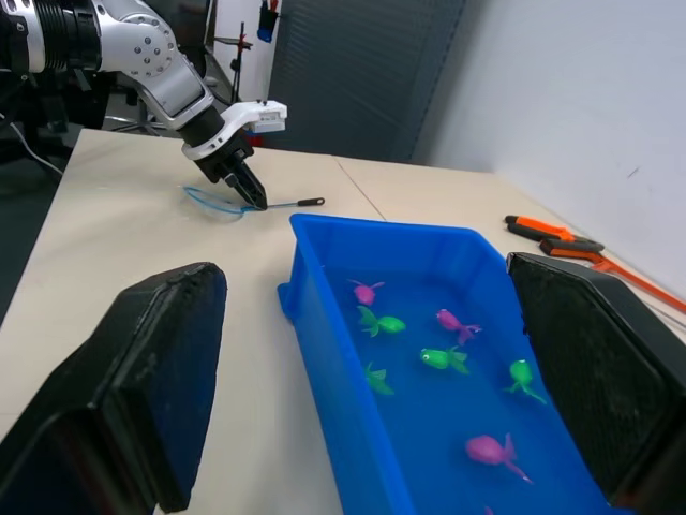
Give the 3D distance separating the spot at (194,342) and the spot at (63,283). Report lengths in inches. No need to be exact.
About 13 in
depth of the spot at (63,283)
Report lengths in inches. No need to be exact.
About 13 in
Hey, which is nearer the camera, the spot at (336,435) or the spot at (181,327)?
The spot at (181,327)
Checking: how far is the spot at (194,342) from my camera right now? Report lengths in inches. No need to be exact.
About 3 in
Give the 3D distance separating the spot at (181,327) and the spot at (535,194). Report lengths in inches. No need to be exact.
About 35 in
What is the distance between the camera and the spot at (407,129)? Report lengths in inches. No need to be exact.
About 40 in
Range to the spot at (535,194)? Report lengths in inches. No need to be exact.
About 33 in
